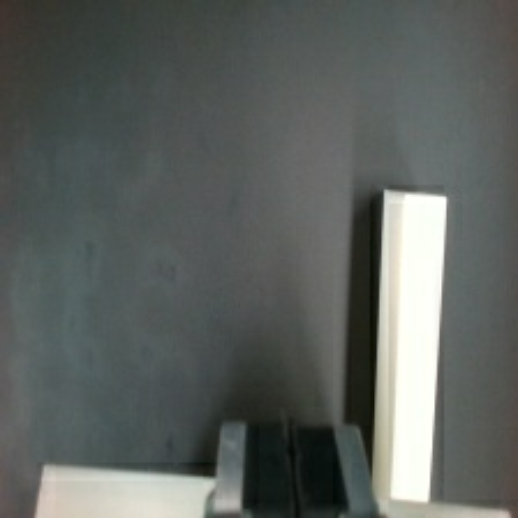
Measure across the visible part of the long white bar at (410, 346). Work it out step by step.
Physical span ≈ 3.2 cm
Opposite edges: (378, 345), (438, 347)
Apparent span = √((438 − 378)² + (347 − 345)²) = 60 px
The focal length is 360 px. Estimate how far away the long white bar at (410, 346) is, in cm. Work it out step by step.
Distance = focal length × physical span ÷ apparent span = 360 × 3.2 ÷ 60 = 19.2 cm
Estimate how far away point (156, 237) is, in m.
0.21
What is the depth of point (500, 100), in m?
0.21
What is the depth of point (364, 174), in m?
0.21
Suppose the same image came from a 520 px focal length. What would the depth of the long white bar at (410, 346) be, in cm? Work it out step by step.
Distance = focal length × physical span ÷ apparent span = 520 × 3.2 ÷ 60 = 27.7 cm
